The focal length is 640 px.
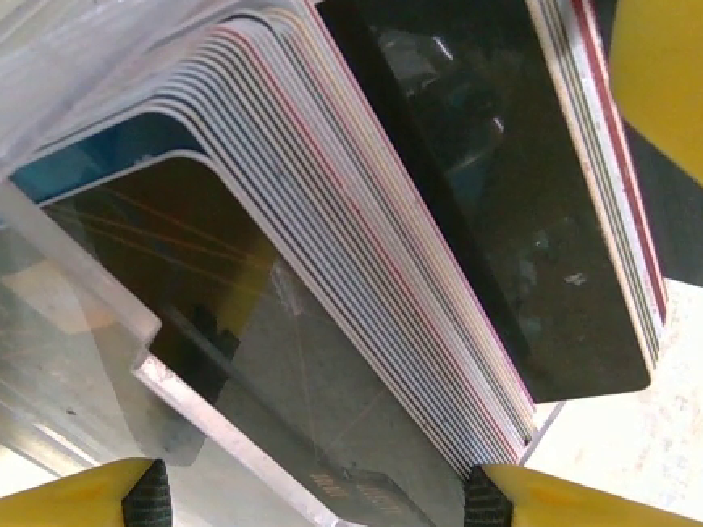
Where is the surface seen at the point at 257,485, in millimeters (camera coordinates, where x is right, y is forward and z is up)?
(-14, 93, -33)

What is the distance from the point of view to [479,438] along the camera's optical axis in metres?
0.09

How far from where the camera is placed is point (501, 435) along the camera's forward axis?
97 mm

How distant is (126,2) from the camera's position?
103 mm

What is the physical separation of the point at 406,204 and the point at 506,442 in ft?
0.15

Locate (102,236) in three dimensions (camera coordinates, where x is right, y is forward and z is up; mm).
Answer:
(-24, 60, 3)

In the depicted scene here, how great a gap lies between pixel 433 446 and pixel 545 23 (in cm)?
5.4

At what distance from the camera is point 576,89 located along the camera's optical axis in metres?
0.07

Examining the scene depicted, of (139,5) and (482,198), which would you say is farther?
(139,5)

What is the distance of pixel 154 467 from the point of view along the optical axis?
84 mm

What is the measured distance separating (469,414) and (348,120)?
46 millimetres

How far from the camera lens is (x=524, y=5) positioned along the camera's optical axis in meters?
0.07

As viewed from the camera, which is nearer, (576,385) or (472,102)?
(472,102)

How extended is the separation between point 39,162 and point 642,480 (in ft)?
1.22

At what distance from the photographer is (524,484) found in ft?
0.27

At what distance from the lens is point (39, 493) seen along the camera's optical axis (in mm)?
75

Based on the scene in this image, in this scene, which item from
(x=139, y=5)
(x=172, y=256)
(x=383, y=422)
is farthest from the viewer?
(x=139, y=5)

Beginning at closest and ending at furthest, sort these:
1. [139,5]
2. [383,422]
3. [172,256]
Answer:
[172,256], [383,422], [139,5]

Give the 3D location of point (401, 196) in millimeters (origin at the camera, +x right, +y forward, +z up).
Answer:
(6, 73, 8)

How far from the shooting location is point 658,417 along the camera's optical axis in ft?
1.19

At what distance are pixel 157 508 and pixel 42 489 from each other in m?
0.02

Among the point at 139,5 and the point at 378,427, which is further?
the point at 139,5

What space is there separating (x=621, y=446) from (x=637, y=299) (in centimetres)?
25.7
